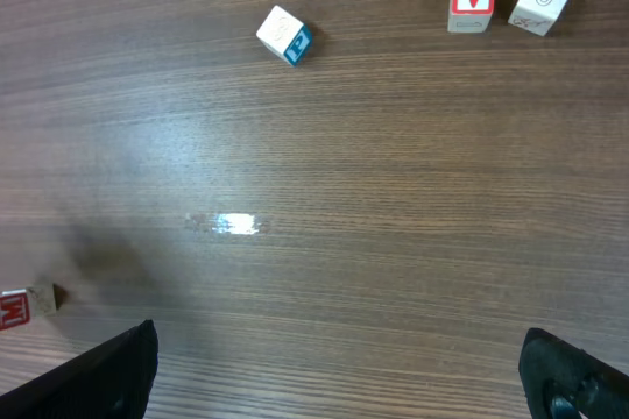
To switch this shot from landscape to portrait, suppose you rotate it a quarter turn to the right, clockwise. Would the cream cube seen at (465,16) then sit above or below the blue-marked cube seen at (284,34)? -> Below.
Measuring sideways from the cream cube seen at (465,16), which edge of the frame, left or right, could a ruler reach only in the longest distance? -> Left.
